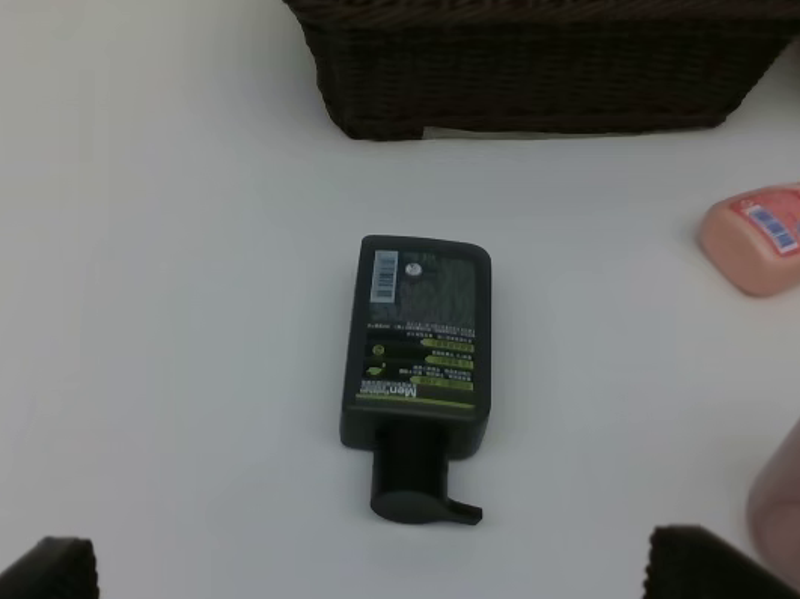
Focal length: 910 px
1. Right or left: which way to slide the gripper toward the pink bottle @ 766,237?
right
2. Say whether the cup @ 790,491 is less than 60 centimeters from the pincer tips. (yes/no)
yes
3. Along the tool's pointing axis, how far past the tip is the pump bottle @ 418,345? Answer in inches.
10.6 inches
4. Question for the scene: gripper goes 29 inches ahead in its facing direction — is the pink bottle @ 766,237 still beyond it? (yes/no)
no
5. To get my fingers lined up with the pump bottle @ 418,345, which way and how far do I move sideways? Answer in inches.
right: 1.2 inches
